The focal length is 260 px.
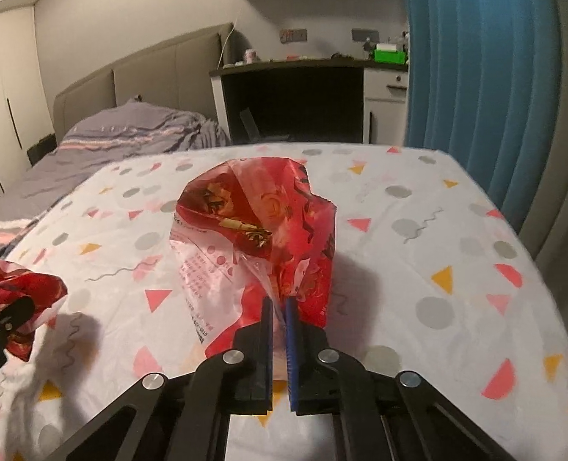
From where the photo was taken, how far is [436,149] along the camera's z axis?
0.76 m

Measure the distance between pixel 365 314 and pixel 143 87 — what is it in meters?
1.90

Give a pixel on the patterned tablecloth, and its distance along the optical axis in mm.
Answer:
[470,262], 200 mm

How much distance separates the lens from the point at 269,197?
0.16 metres

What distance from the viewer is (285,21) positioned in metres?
1.31

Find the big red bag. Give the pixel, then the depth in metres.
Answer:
[255,224], 0.154 metres

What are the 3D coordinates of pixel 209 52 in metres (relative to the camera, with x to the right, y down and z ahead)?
(-0.442, -1.094, 1.283)

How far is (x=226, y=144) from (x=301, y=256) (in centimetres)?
125.5

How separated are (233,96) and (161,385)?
1430 millimetres

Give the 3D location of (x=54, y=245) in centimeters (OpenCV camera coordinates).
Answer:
(-34.3, 1.8, 28.1)

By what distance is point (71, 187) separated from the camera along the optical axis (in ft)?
2.60

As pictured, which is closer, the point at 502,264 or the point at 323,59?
the point at 502,264

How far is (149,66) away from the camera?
1350 millimetres

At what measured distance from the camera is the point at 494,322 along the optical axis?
147 mm

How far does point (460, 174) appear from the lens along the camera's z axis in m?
0.35

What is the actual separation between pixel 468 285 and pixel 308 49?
1753 mm

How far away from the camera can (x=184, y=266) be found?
14.5 cm

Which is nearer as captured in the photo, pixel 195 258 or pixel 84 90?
pixel 195 258

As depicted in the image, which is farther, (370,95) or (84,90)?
(84,90)
